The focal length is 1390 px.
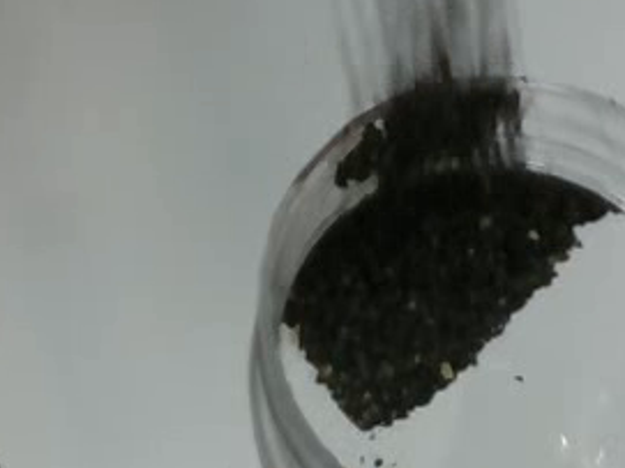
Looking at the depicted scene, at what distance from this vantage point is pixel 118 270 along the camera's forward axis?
3.761ft

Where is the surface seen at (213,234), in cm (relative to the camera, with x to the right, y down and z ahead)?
(-8.1, 0.0, 114.4)

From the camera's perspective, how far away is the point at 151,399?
1151 millimetres

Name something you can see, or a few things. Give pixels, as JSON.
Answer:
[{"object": "jar", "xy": [520, 450]}]

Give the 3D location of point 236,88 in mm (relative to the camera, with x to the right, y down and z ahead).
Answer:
(-62, -117, 1139)

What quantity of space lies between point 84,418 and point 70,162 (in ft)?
0.698

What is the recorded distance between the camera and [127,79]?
1140 mm

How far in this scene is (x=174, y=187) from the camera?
1.143 meters

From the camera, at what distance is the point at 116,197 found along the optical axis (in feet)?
3.752

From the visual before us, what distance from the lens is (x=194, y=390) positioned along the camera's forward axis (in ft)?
3.774

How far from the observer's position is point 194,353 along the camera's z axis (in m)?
1.149

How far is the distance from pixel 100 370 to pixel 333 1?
355 mm

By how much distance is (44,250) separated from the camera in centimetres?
114.6
